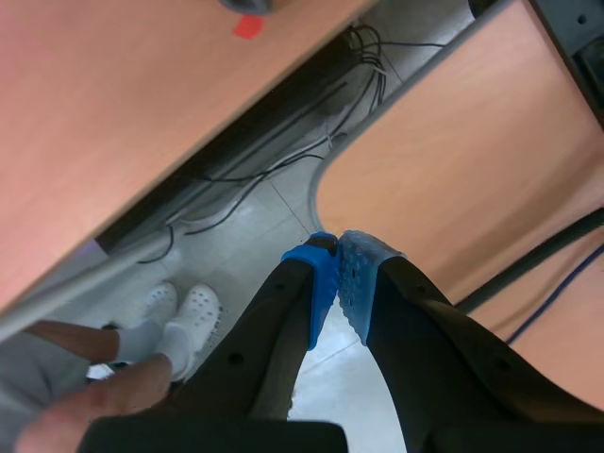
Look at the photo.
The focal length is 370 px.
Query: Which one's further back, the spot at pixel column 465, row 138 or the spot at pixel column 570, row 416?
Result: The spot at pixel column 465, row 138
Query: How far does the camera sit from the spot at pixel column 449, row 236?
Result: 13.2 inches
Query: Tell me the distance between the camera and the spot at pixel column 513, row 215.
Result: 12.8 inches
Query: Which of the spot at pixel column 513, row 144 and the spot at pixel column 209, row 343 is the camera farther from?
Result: The spot at pixel column 209, row 343
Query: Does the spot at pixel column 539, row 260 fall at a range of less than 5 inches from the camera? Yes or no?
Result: No
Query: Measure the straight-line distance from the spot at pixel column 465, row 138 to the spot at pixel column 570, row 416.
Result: 11.7 inches
